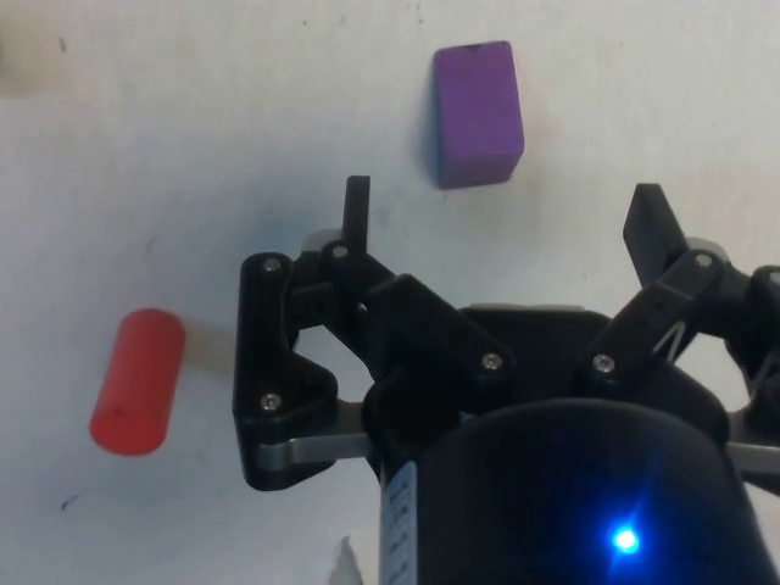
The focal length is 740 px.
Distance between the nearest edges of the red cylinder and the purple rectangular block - 0.132m
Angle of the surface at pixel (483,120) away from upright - 50°
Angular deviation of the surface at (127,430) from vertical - 88°
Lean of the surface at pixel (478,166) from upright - 44°
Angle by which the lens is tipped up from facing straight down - 36°
